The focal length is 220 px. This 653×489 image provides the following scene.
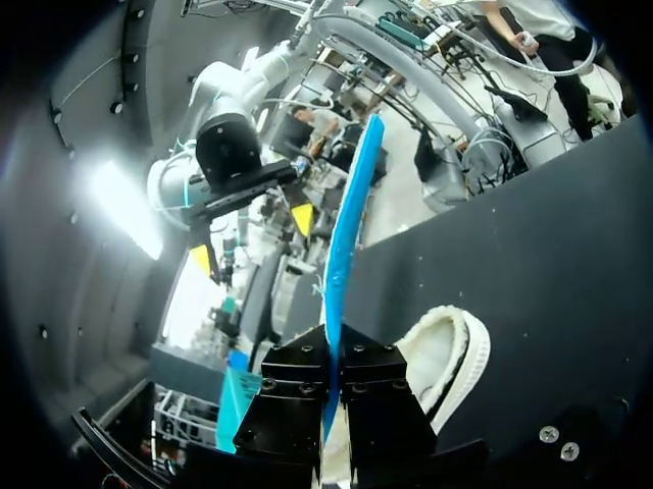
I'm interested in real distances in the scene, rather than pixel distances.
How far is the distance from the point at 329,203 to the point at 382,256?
1.730 meters

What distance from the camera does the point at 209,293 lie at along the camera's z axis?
4429mm

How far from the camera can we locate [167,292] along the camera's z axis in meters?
3.862

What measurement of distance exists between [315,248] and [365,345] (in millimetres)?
3011

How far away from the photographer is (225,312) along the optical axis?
14.502 feet

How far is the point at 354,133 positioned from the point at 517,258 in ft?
7.669

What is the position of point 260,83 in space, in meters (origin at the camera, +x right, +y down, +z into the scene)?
(-0.192, -0.447, 0.415)

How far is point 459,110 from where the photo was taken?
665 millimetres

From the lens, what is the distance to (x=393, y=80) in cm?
87.1

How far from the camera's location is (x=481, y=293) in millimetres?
187

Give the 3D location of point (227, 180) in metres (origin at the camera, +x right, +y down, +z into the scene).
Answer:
(-0.124, -0.083, 0.220)

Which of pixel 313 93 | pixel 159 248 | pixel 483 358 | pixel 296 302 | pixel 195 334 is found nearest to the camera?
pixel 483 358

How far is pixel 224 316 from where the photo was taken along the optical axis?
4.364 m

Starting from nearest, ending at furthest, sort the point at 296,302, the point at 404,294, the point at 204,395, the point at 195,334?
the point at 404,294 < the point at 296,302 < the point at 204,395 < the point at 195,334

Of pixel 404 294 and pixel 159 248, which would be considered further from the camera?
pixel 159 248

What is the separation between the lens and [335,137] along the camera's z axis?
2201 millimetres

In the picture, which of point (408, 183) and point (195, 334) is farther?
point (195, 334)

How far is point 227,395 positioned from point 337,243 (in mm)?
674

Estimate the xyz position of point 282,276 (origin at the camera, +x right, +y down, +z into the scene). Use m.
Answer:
(-0.324, 0.157, 1.335)

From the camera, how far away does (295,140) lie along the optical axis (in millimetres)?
2100

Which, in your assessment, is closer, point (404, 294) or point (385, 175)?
point (404, 294)

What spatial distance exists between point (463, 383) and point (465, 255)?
0.148 meters

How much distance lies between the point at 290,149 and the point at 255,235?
3.032 m
